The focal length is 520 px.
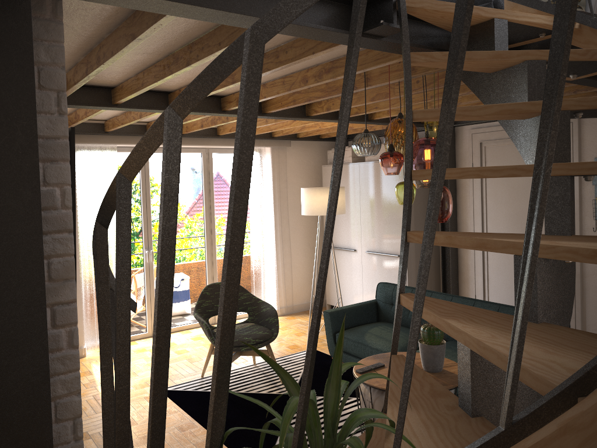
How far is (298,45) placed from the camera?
8.49 ft

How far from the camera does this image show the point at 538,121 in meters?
1.93

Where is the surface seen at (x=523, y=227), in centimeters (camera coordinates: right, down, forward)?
(231, 26, 530)

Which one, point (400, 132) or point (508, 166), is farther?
point (400, 132)

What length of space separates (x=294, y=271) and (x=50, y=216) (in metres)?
5.64

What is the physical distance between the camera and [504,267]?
5.50 m

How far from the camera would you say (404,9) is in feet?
6.58

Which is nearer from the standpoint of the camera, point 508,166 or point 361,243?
point 508,166

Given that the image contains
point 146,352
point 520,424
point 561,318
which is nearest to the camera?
point 520,424

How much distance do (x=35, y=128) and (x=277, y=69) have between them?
157 centimetres

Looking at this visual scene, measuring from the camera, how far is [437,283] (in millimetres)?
6179

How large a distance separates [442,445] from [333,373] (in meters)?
0.35

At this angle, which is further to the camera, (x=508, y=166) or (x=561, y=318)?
(x=508, y=166)

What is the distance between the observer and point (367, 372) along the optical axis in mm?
3121

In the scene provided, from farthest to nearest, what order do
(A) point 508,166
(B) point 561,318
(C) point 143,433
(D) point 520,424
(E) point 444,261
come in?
(E) point 444,261, (C) point 143,433, (A) point 508,166, (B) point 561,318, (D) point 520,424

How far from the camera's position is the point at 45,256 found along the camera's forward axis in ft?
5.04

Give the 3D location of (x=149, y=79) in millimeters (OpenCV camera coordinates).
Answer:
(-897, -740, 3110)

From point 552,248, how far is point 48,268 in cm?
145

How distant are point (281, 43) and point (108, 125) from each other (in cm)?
325

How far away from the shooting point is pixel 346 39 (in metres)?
2.14

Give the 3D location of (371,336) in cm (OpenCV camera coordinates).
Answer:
(61, 114, 437)

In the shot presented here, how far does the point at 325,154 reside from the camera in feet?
24.2

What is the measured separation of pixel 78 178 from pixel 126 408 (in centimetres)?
451
